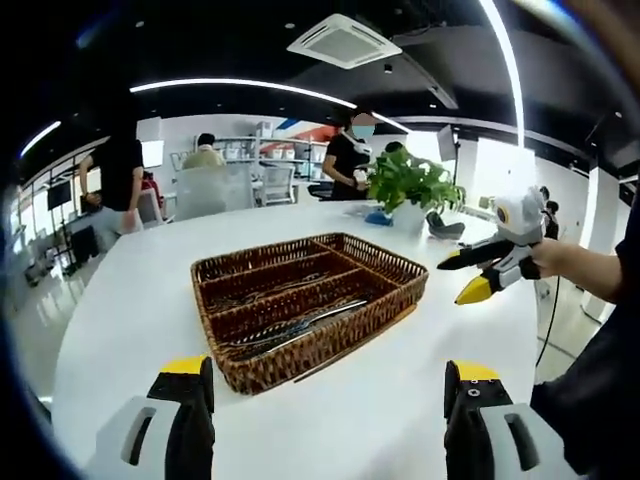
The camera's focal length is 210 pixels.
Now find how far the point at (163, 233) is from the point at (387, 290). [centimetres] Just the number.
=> 79.1
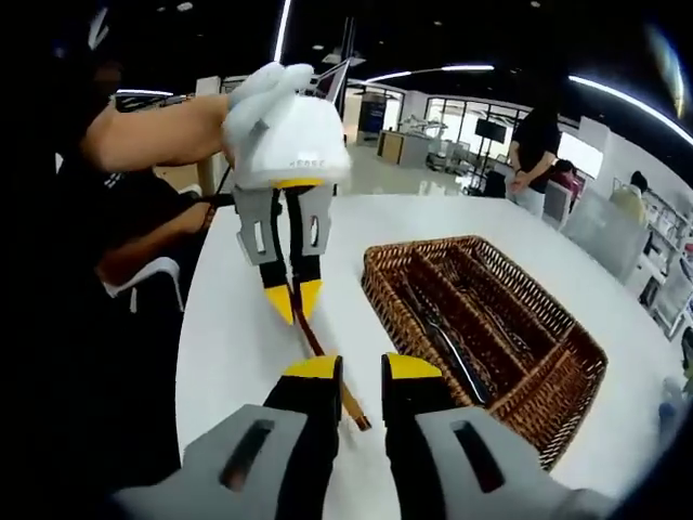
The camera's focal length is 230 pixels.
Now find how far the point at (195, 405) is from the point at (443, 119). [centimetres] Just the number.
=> 626.0
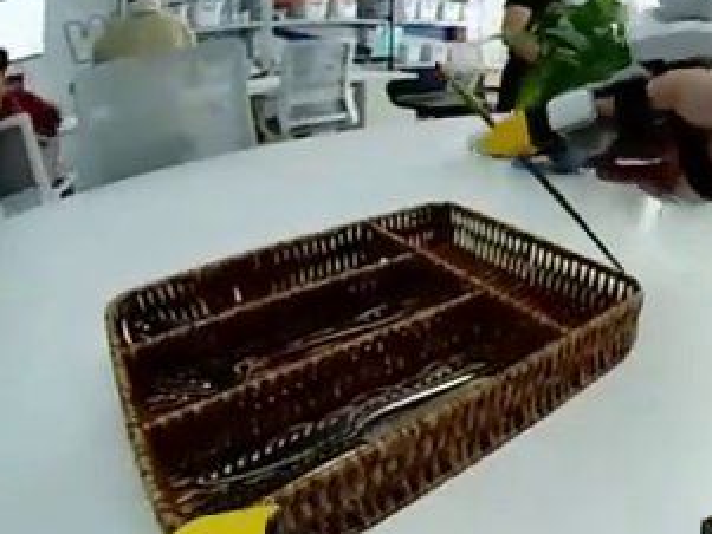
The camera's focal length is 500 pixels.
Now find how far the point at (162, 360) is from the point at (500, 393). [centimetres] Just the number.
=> 22.6
